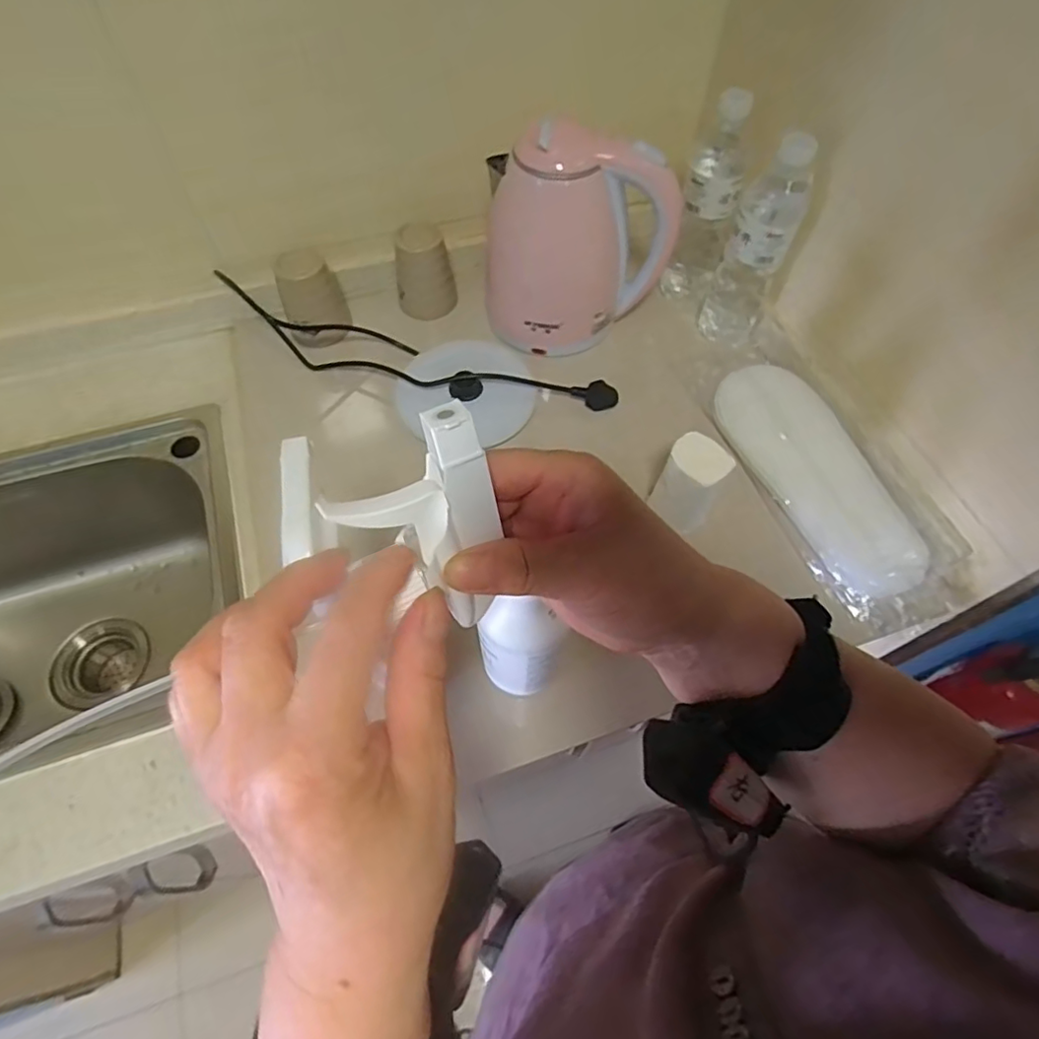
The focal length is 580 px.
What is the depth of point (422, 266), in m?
0.67
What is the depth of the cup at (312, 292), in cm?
67.7
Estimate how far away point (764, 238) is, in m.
0.58
